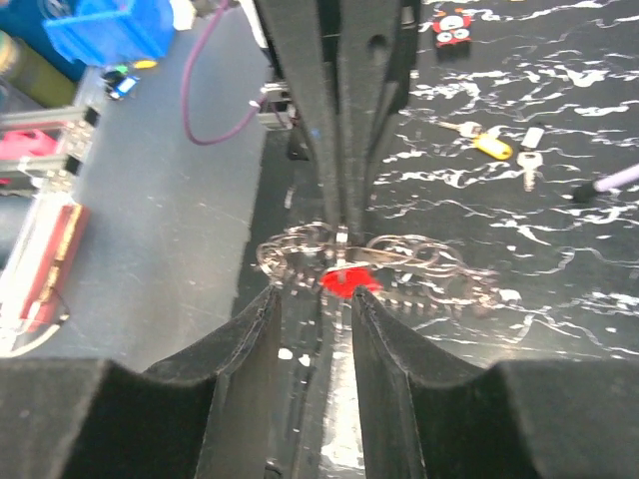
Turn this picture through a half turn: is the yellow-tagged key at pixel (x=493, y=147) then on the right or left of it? left
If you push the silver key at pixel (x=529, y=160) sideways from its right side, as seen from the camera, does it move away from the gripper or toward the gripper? toward the gripper
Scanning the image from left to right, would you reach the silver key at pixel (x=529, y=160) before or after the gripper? after
